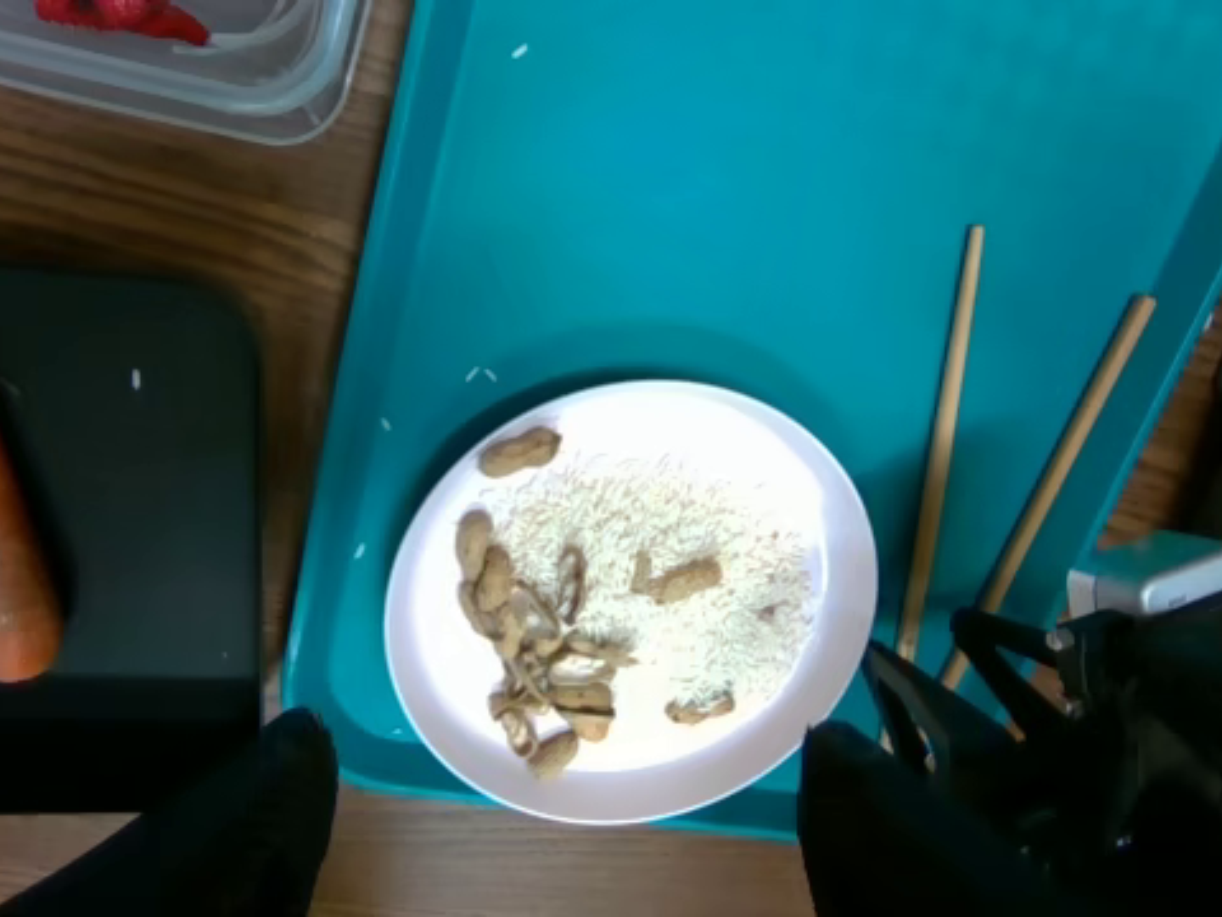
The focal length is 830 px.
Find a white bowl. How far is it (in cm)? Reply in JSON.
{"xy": [660, 767], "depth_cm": 35.0}
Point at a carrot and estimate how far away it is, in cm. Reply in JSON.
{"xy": [11, 622], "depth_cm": 26.7}
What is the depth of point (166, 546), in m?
0.291
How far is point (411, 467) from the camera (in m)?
0.297
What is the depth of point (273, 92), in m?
0.251
